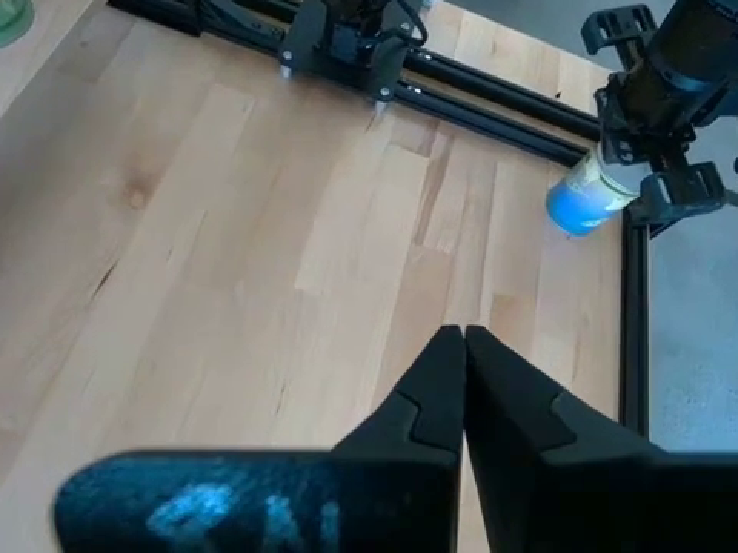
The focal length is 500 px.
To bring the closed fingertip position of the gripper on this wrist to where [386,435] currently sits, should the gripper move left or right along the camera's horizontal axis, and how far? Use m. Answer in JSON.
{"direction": "left", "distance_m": 0.017}

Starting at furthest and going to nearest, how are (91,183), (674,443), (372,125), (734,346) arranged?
(734,346) → (674,443) → (372,125) → (91,183)

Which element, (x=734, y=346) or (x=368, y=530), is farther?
(x=734, y=346)

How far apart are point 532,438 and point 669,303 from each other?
1.79 metres

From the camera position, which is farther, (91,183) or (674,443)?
(674,443)

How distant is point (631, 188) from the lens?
0.45 m

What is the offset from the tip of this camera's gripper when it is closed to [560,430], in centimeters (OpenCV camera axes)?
(0.5, 0.2, -4.7)

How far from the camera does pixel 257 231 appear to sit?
464 millimetres

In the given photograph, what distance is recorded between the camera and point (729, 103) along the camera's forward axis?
13.09 inches

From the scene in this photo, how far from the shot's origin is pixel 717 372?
1.50 metres

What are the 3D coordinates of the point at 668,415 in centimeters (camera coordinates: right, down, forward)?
(89.1, 41.5, 139.8)

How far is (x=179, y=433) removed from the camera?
389 millimetres

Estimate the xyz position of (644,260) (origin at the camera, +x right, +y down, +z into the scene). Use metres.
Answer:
(0.308, -0.018, 0.526)

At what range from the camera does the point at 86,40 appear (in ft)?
1.65

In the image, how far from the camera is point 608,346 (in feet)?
1.61

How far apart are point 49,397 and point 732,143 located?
2.48m

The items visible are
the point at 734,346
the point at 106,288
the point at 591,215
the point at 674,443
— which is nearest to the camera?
the point at 106,288

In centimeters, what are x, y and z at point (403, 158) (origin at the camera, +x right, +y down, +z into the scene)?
(3.8, -12.6, 52.9)

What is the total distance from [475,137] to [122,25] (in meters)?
0.39

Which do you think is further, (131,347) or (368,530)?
(131,347)

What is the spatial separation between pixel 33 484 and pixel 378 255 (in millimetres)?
316

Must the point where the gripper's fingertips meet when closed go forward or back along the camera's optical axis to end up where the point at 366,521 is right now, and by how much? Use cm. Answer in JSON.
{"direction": "back", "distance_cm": 7.4}

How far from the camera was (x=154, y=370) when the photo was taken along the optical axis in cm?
40.3

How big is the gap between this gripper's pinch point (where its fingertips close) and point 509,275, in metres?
0.41

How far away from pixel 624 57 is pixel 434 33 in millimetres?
296

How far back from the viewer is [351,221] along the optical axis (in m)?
0.49

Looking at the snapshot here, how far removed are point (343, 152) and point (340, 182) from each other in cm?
3.6
